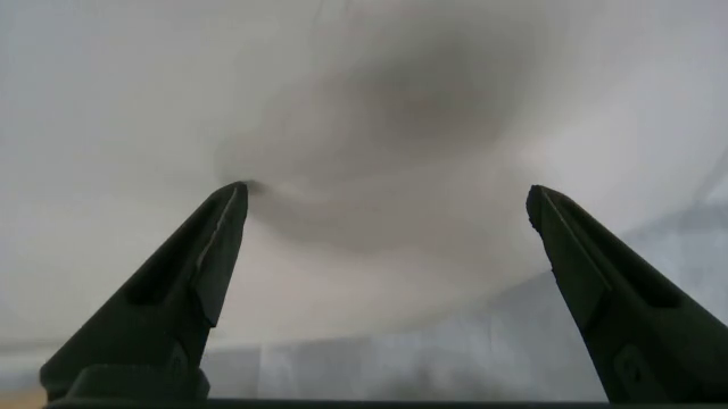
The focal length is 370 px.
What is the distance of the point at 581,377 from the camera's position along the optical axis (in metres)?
0.54

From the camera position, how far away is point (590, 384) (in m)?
0.52

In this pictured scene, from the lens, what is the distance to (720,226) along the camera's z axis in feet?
1.62
